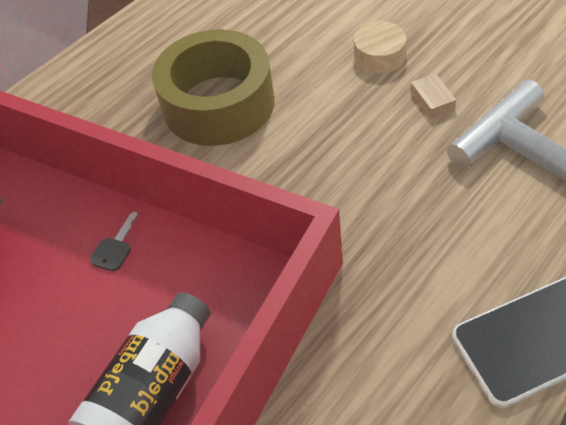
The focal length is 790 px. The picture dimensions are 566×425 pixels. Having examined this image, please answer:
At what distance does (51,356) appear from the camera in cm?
62.2

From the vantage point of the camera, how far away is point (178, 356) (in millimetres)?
560

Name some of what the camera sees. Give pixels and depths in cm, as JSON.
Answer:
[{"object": "block", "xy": [432, 96], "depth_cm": 73.5}, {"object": "bottle", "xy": [143, 380], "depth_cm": 54.5}, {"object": "cylinder", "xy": [379, 47], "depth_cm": 76.8}]

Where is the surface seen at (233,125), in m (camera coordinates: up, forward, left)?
(0.080, 0.726, 0.045)

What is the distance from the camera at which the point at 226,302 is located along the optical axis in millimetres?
635

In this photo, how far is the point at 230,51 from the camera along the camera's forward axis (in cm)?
76.7

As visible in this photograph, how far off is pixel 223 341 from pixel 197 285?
58mm

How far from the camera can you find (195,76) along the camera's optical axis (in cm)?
78.7

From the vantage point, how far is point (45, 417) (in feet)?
1.944

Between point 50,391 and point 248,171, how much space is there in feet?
0.817

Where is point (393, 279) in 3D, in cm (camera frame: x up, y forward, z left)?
(-5.4, 63.5, -8.9)

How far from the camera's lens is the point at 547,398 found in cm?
56.2

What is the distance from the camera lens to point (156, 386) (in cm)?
54.7
